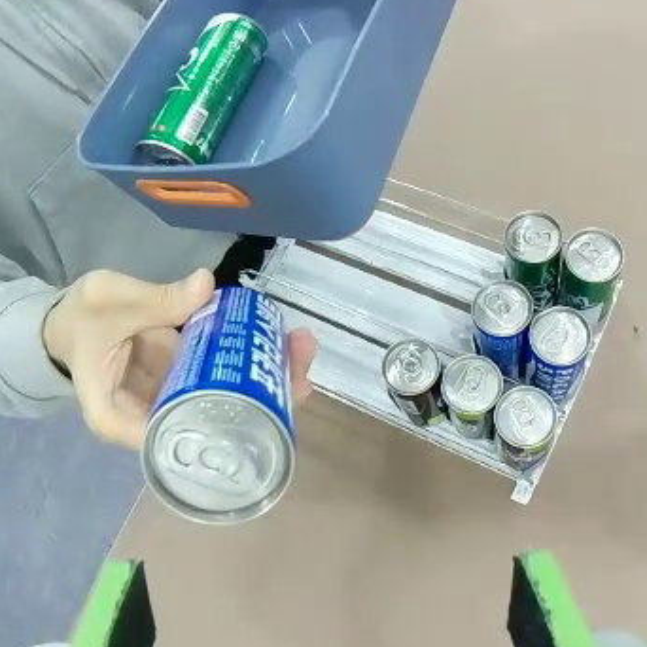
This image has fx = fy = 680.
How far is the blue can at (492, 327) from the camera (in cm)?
56.5
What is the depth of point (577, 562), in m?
0.602
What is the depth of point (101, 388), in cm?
35.2
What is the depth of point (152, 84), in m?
0.497
